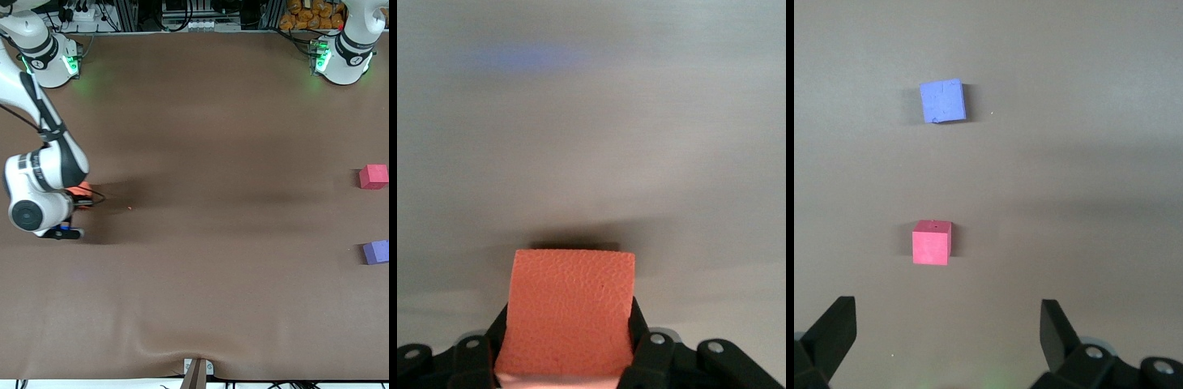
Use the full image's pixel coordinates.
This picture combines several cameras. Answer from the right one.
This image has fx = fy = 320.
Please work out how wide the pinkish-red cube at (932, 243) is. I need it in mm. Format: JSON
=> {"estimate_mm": 66}
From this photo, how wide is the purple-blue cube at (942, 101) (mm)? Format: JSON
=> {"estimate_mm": 63}
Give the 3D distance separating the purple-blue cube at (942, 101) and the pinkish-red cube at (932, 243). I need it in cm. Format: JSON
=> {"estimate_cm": 23.0}
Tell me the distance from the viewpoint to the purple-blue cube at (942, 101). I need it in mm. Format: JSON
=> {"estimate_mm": 473}
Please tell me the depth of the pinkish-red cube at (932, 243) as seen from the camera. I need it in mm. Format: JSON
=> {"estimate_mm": 530}
